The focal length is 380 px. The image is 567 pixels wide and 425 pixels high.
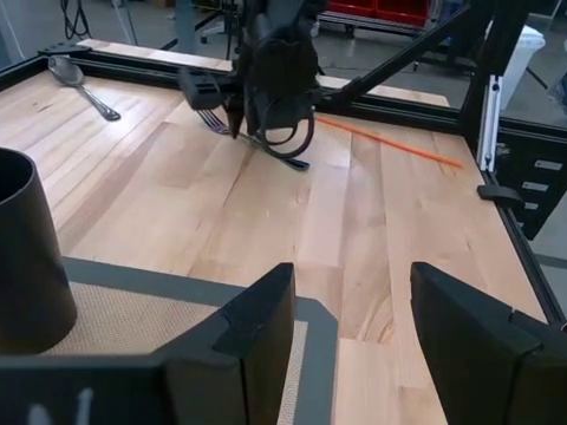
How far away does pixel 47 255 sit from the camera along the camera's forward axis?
0.26 meters

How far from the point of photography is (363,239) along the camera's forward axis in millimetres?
417

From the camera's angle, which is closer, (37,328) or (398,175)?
(37,328)

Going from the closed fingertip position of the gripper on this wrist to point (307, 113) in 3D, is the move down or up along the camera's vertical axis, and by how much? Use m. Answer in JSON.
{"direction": "up", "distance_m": 0.146}

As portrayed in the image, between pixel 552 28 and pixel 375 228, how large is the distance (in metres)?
4.99

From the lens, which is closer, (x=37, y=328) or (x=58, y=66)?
(x=37, y=328)

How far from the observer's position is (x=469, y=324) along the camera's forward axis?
0.225ft

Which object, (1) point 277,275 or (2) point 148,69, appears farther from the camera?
(2) point 148,69

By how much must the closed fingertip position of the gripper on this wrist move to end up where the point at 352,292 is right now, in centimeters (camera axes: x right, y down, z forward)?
(4.5, 5.5, 24.7)

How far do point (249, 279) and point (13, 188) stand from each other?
0.19m

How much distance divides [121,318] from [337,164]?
1.116 ft

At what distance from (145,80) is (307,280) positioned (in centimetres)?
51.7

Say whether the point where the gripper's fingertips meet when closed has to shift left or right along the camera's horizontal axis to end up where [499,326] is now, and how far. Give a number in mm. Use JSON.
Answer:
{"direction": "right", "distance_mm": 17}

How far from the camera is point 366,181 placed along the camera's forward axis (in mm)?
514

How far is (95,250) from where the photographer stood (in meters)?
0.37

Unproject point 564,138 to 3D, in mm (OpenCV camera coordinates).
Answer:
(517, -137, 653)

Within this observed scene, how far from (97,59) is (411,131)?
0.59 m

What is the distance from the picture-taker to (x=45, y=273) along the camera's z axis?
26.3 cm

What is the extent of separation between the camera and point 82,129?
21.76 inches

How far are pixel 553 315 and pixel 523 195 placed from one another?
419mm

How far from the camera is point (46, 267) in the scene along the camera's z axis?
263 mm

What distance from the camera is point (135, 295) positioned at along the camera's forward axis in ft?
1.10

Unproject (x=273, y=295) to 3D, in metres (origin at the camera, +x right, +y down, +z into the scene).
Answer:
(-0.002, 0.018, 0.083)

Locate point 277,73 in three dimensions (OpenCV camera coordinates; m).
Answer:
(-0.005, -0.137, 0.380)

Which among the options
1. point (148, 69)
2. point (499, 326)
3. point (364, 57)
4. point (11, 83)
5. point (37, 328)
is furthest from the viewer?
point (364, 57)

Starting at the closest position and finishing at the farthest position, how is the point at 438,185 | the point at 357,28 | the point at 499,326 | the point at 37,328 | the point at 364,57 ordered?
the point at 499,326
the point at 37,328
the point at 438,185
the point at 364,57
the point at 357,28

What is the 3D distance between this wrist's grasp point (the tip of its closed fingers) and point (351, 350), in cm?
22.2
